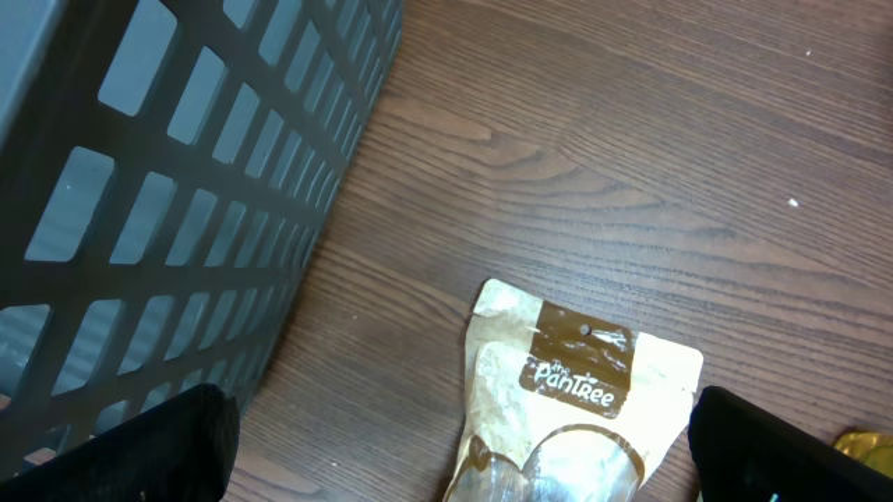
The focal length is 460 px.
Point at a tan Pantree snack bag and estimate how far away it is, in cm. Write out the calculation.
Pixel: (581, 388)
Endpoints: (464, 389), (673, 441)
Apparent span = √((673 - 464)² + (441 - 389)²) = 215 px
Physical span ≈ 14.3 cm
Depth = focal length × physical span / apparent span = 460 × 14.3 / 215 = 30.6 cm
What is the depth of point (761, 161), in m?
0.321
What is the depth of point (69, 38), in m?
0.090
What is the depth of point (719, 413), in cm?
8.4
